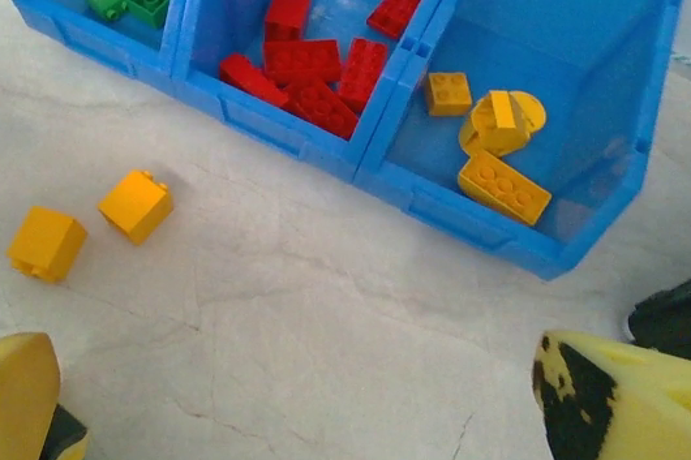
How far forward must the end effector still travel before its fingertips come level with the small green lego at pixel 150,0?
Approx. 41 centimetres

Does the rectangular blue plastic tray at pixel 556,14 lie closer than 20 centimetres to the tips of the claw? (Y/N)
N

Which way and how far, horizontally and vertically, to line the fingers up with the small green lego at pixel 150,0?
Left by 13 centimetres / up by 0 centimetres

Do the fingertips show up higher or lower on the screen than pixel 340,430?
Higher

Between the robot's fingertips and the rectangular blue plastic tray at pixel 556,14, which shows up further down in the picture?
The robot's fingertips

